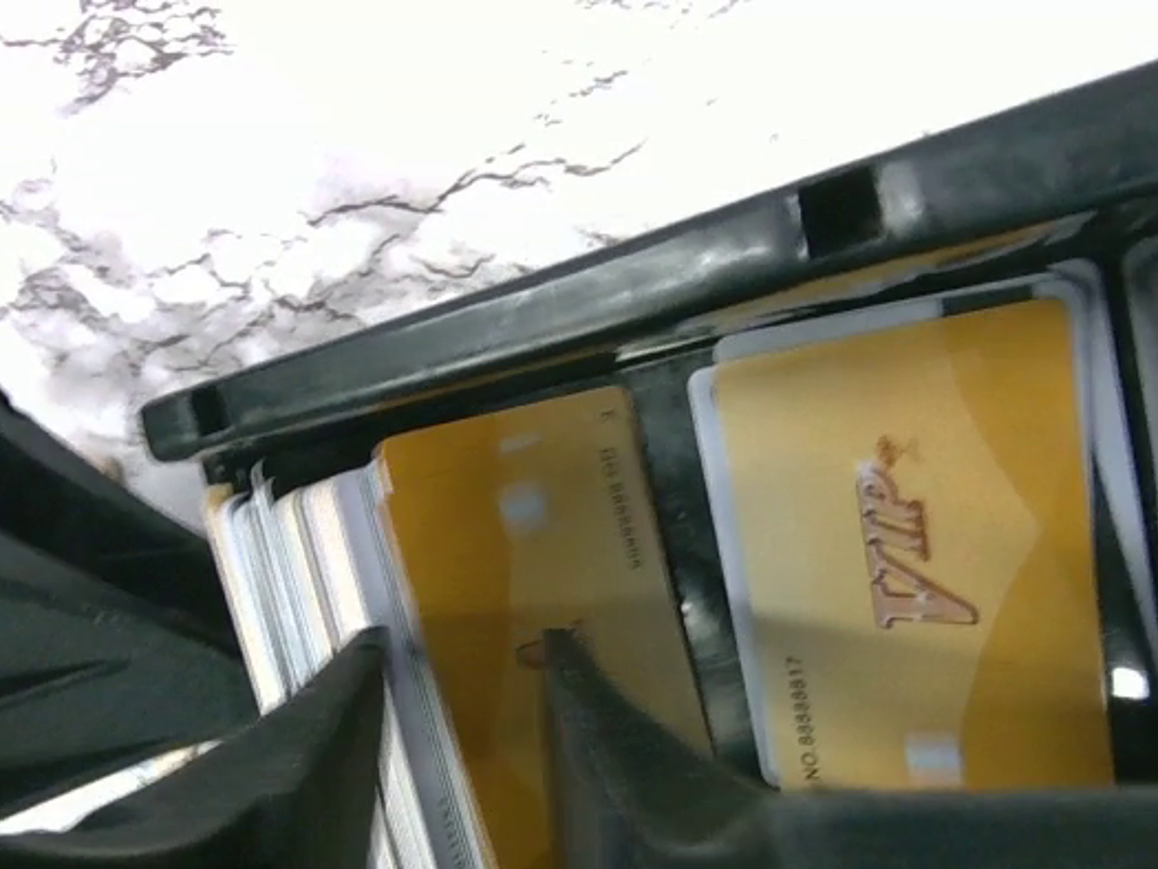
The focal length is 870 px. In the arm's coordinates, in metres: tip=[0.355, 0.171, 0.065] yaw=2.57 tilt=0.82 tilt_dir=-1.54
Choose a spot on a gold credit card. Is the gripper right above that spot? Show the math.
Gold credit card: pixel (821, 473)
Spot straight below the gripper: (462, 648)
Error right in the picture ≈ 0.055 m
Error up in the picture ≈ 0.032 m
Picture right, in the arm's axes = (cos(yaw), sin(yaw)) = (cos(2.57), sin(2.57)) = (-0.841, 0.541)
Picture up, in the arm's axes = (-sin(yaw), cos(yaw)) = (-0.541, -0.841)
Move = error right * picture right + error up * picture up = 0.055 * (-0.841, 0.541) + 0.032 * (-0.541, -0.841) = (-0.064, 0.003) m
New position = tip + move = (0.355, 0.171) + (-0.064, 0.003) = (0.291, 0.174) m
Distance to move = sqrt((-0.064)^2 + 0.003^2) = 0.064 m
Lined up (within 0.02 m)? 0.064 >= 0.02, so no
